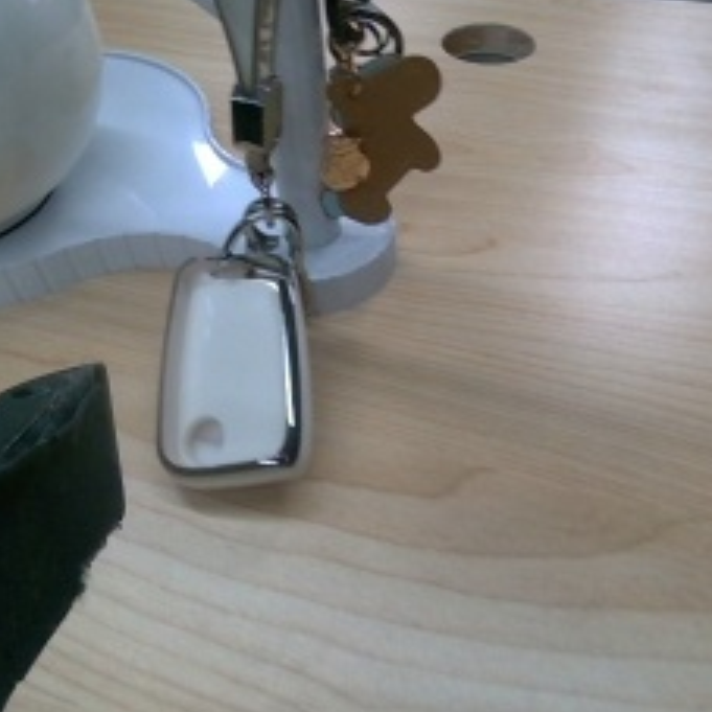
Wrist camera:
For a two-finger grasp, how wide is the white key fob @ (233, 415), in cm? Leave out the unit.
3.9
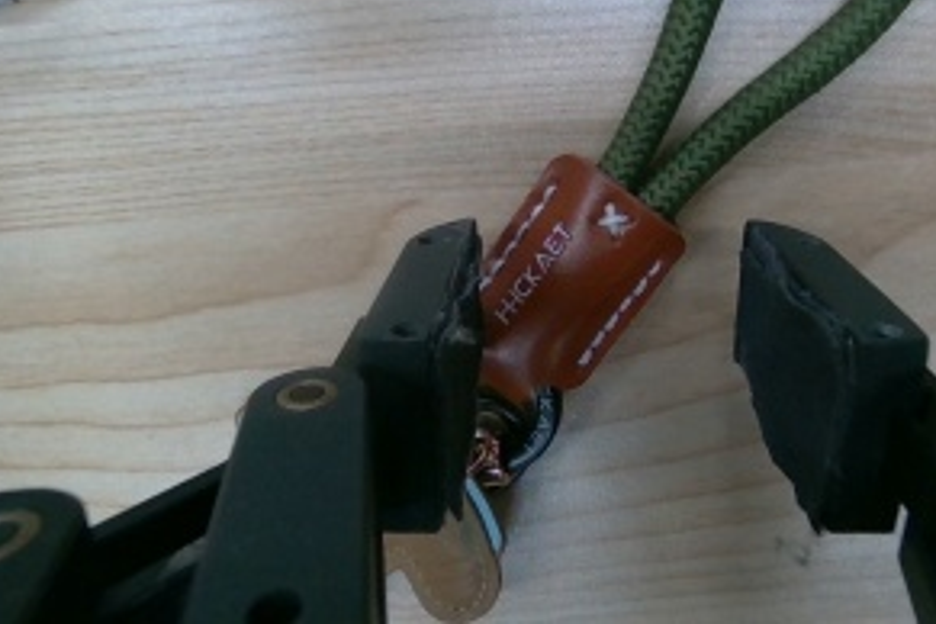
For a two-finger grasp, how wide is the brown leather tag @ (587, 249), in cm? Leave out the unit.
2.5
